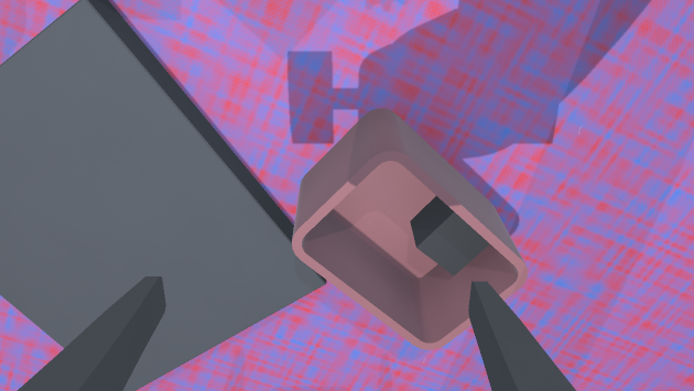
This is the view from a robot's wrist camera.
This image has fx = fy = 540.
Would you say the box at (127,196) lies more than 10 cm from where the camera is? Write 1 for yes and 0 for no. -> 1
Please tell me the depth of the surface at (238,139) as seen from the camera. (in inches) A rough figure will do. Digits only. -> 13
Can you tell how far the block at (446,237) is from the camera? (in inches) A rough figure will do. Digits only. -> 12
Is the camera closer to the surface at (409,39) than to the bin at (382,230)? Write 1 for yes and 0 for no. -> 1
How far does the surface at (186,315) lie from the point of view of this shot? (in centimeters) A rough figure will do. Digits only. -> 35
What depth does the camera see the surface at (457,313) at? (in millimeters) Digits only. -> 308
